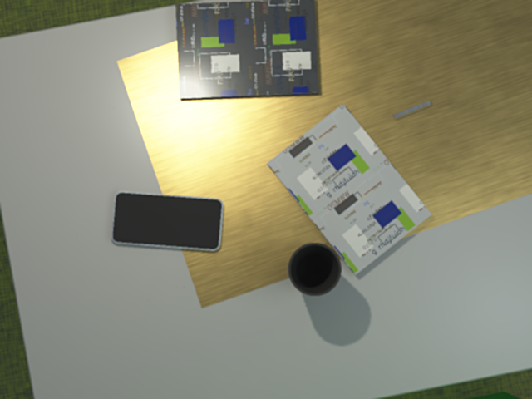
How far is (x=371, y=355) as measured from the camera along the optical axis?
1.53m

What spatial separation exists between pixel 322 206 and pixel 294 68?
188 millimetres

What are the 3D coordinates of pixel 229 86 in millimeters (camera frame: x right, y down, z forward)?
(-48, -151, 1539)

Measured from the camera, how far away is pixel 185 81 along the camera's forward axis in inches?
60.62

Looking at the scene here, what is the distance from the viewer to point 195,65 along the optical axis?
1.54 metres

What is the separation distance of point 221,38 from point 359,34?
18.7cm

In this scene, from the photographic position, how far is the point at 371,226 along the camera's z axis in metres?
1.53

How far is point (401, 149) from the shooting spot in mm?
1548

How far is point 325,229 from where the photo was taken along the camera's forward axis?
152.7cm

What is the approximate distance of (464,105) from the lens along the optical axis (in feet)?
5.09

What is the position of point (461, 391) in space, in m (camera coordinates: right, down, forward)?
(0.417, 0.410, 2.461)

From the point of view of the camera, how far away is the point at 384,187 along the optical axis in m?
1.53

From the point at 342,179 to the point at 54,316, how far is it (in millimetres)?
423

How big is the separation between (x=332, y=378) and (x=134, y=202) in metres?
0.35
